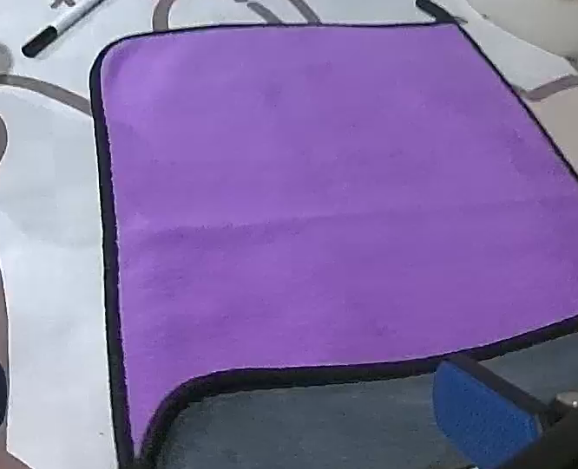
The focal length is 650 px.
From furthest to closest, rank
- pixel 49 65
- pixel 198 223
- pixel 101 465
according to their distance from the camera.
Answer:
pixel 49 65 > pixel 198 223 > pixel 101 465

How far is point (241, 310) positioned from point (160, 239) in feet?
0.182

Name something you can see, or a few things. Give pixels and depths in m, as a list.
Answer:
- black marker (83, 7): 0.440 m
- purple towel (335, 185): 0.354 m

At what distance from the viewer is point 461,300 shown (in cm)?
31.4

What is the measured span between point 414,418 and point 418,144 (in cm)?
18.7

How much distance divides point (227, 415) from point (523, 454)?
16.4cm

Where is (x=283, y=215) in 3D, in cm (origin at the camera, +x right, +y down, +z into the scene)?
(-0.3, -1.0, 33.3)

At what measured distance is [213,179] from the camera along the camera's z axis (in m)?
0.343

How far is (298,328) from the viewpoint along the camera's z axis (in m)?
0.289

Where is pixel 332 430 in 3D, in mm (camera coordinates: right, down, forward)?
(18, 75, 243)

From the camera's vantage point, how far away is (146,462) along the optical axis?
0.704 ft

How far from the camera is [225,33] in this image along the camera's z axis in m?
0.437

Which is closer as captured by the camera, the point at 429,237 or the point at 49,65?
the point at 429,237

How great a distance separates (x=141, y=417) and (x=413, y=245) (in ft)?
0.536

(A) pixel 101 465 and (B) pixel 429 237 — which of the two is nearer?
(A) pixel 101 465

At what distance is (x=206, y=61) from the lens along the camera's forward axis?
1.350ft

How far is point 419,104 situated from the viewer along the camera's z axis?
41.7 centimetres

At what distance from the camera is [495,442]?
0.116 metres
